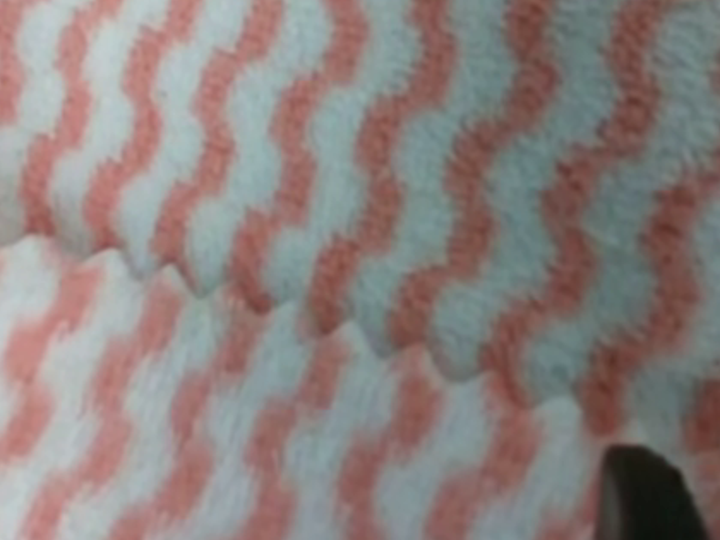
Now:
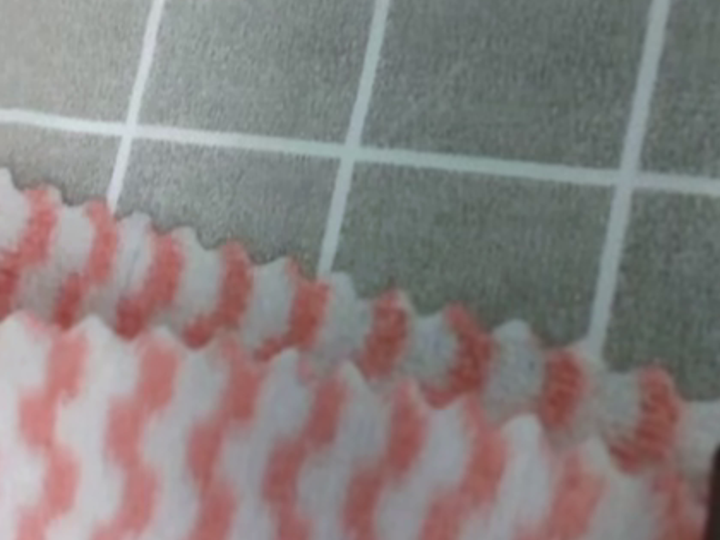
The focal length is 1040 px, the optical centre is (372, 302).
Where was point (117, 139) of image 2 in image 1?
out of view
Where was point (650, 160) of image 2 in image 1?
out of view
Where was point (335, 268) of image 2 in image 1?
out of view
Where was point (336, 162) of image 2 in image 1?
out of view
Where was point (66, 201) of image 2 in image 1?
out of view
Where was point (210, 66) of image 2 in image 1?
out of view
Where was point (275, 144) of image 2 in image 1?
out of view
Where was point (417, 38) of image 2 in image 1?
out of view
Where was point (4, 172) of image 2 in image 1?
out of view
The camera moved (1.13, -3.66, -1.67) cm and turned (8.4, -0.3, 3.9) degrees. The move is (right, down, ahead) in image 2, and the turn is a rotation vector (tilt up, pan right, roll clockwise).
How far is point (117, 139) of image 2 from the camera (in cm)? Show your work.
Same point in image 1: out of view, so can't triangulate
Depth by eye ≈ 20.2 cm
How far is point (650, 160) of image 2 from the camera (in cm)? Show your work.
Same point in image 1: out of view, so can't triangulate
Depth by eye ≈ 15.8 cm
